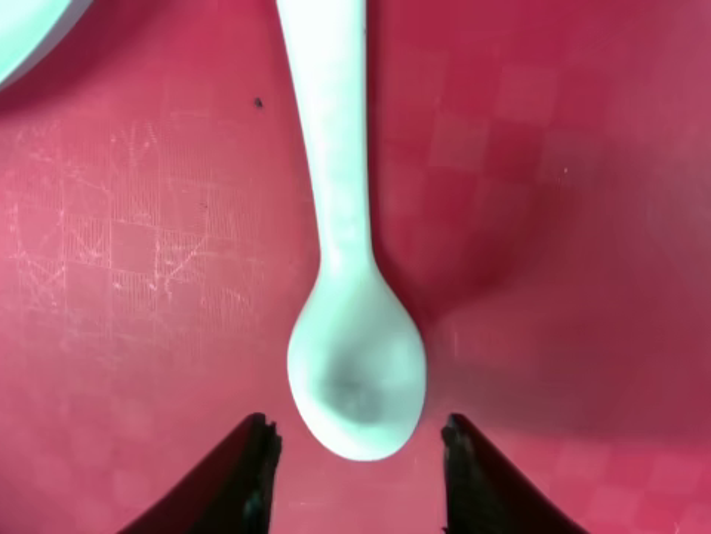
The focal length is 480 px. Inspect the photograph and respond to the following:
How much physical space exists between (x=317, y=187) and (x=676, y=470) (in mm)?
120

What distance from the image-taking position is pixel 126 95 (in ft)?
0.364

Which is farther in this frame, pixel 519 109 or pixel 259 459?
pixel 519 109

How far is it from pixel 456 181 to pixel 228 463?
0.246 ft

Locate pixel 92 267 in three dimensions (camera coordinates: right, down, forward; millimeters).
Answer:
(-68, 0, 124)

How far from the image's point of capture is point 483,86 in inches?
4.09

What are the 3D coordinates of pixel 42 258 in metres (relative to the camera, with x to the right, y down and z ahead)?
(-0.081, -0.002, 0.125)

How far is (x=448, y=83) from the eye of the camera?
0.104m

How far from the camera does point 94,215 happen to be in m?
0.120

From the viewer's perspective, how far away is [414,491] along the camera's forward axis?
5.31 inches

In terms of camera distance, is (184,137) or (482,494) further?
(184,137)

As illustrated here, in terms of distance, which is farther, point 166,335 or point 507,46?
point 166,335

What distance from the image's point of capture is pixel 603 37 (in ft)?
0.325

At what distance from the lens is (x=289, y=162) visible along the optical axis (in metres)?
0.112

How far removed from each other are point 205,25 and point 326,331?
0.074 m

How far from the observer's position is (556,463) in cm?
12.8

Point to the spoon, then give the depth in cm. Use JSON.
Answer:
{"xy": [339, 236], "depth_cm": 11.1}

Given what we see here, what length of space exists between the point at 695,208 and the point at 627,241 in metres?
0.016

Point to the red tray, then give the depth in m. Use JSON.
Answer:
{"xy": [628, 223], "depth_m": 0.109}
